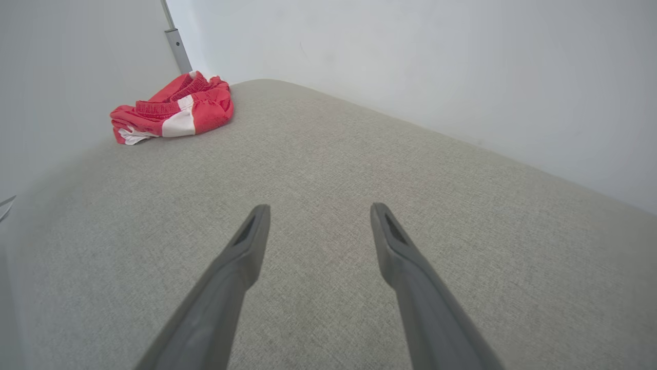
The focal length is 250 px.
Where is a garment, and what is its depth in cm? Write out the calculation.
Position in the image: (188, 109)
Opposite edges: (112, 122), (229, 94)
Size in pixels = sqrt((229 - 112)^2 + (122 - 94)^2) = 120 px
Physical size ≈ 17.4 cm
Depth = focal length * physical size / size in pixels = 250 * 17.4 / 120 = 36.2 cm
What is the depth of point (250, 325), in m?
0.17
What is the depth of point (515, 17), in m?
0.34
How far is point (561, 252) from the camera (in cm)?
19.8
